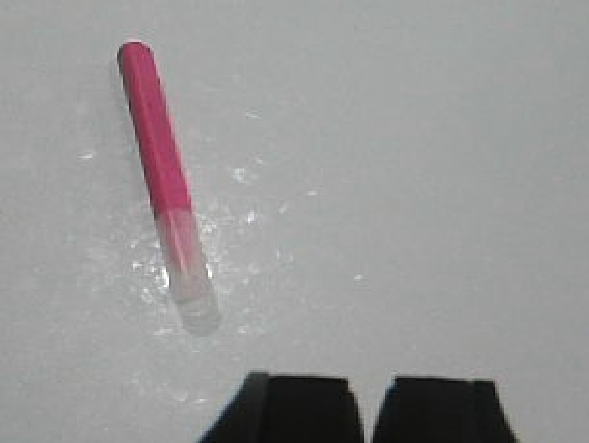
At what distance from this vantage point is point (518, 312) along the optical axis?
35.9 cm

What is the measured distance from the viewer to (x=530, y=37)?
431 mm

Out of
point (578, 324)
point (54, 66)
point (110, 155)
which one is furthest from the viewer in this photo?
point (54, 66)

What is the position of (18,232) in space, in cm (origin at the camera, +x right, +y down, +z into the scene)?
(-11.2, 0.4, 39.6)

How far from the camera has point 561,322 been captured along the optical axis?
0.35 metres

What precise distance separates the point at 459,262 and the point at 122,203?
0.464 feet

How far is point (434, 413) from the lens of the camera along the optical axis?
0.10m

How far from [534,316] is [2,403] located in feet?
0.66

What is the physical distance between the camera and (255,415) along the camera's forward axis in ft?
0.34

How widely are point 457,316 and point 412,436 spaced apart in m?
0.27

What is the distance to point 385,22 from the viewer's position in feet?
1.45

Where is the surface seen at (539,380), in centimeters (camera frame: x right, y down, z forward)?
(9.1, 5.9, 34.4)

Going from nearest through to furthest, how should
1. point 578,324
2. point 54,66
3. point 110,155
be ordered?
point 578,324 < point 110,155 < point 54,66

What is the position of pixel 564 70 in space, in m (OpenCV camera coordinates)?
(0.122, -0.068, 0.419)

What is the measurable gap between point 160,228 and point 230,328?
0.170 feet

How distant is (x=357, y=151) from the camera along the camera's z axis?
405mm

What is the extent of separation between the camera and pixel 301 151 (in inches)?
16.03

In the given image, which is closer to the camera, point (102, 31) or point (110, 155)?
point (110, 155)

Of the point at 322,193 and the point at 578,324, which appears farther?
the point at 322,193

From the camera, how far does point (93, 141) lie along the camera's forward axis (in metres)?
0.42

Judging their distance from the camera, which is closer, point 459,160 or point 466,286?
point 466,286

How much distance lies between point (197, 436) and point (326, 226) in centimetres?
9.9

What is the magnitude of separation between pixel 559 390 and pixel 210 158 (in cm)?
17.4
